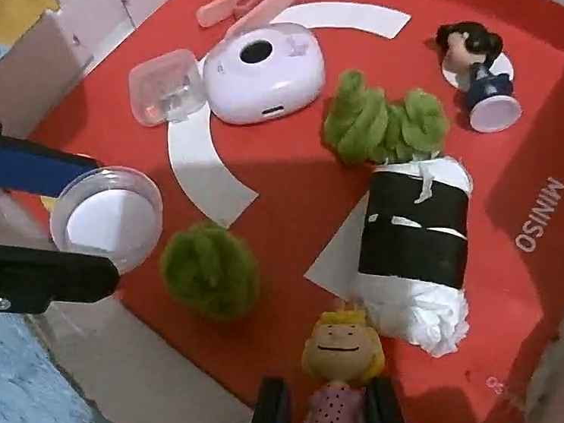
Is the width of the cylindrical roll small enough for fingers that open to 2 centimeters? (yes/no)
no

Against the glossy rounded lilac case at <267, 81>, is the hard plastic blonde figurine at <339, 374> farther from or nearer to the camera? Reply farther or closer.
closer

With an aperture of 5 centimeters, is the gripper wide enough for the fuzzy green ball? (yes/no)
yes

For a robot that picked up the fuzzy green ball, which way would it carry it to reach the dark-haired figurine at <474, 74>, left or right in the frame?
right

Taking the cylindrical roll as the reference point, is the fuzzy green ball to the right or to the left in the picture?
left

Horizontally, relative to the dark-haired figurine at <474, 74>, is the glossy rounded lilac case at <267, 81> left or right in the picture?
left

quick one: does the fuzzy green ball move right or left to get to the hard plastic blonde figurine at <339, 374>?
right

